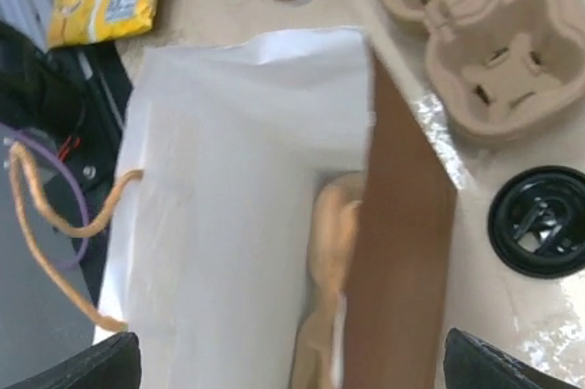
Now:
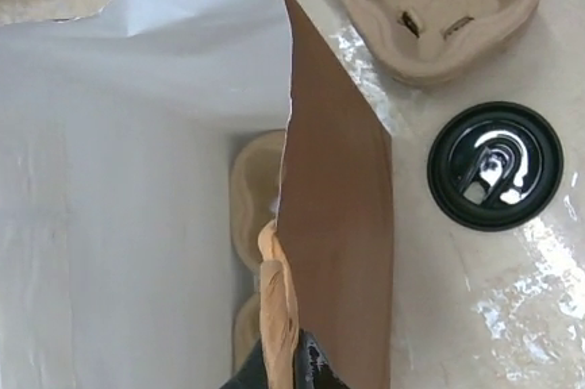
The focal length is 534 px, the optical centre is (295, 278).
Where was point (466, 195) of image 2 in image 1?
[521, 243]
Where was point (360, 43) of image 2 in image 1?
[438, 109]
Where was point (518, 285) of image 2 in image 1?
[563, 330]
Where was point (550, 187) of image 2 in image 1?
out of view
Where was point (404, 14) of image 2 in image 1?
[478, 87]
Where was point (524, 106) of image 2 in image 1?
[579, 171]
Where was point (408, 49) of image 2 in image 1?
[479, 114]
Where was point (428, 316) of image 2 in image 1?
hidden
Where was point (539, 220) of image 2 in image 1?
out of view
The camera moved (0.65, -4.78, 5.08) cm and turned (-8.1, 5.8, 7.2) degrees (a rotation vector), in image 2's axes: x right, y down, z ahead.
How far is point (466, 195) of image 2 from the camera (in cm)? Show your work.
In image 1: (521, 243)
Lens distortion: small
With the camera's turn undone = (521, 243) rotated by (8.1, -5.8, -7.2) degrees = (453, 144)
Shift in y = 144 - 195 = -51 px
Pixels from centre = 144 - 278 = -134 px
Depth = (focal length * move down - pixels from centre * move ahead) / shift = (534 * (-4.78) - (-134) * 5.08) / (-51) = (-2552.52 - (-680.72)) / (-51) = -1871.8 / (-51) = 36.7 cm
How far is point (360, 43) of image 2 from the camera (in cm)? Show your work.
In image 1: (438, 109)
Lens distortion: small
With the camera's turn undone = (438, 109) rotated by (8.1, -5.8, -7.2) degrees = (360, 12)
Shift in y = 12 - 43 = -31 px
Pixels from centre = 12 - 278 = -266 px
Depth = (focal length * move down - pixels from centre * move ahead) / shift = (534 * (-4.78) - (-266) * 5.08) / (-31) = (-2552.52 - (-1351.28)) / (-31) = -1201.24 / (-31) = 38.7 cm
